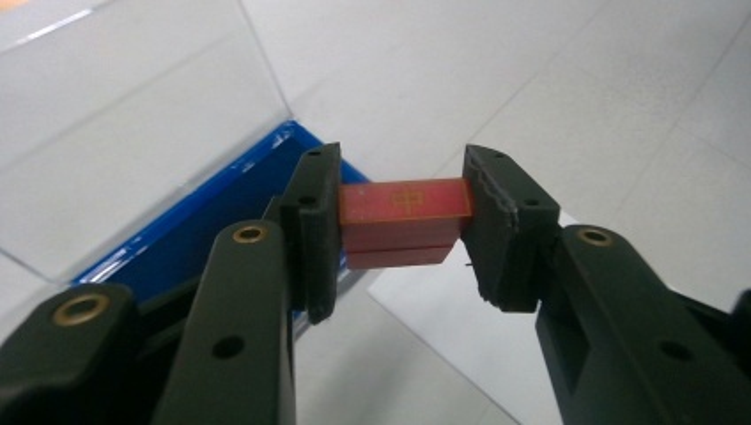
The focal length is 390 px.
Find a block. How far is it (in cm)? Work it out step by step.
Pixel: (404, 215)
Edges: (341, 227), (463, 220)
Span in the image = √((463 - 341)² + (227 - 220)²) = 122 px
True span ≈ 3.1 cm
Distance = focal length × true span / span in the image = 390 × 3.1 / 122 = 9.9 cm
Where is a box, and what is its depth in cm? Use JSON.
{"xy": [190, 216], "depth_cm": 18.6}
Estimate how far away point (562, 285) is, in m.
0.073
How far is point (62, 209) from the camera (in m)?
0.199
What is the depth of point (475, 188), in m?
0.095
